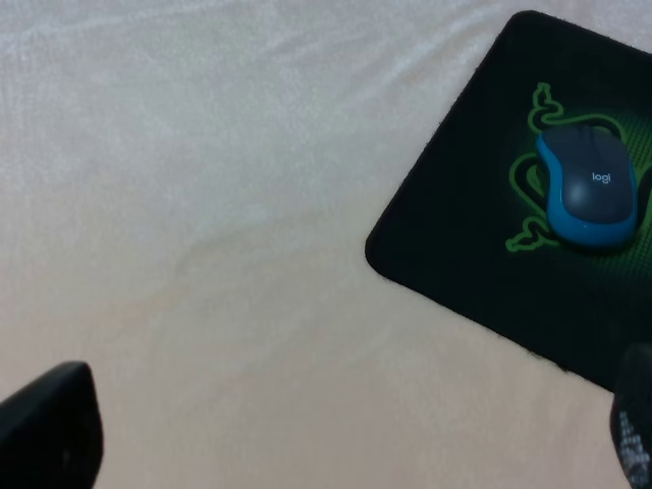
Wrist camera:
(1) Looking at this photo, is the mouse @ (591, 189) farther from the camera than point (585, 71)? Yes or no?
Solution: no
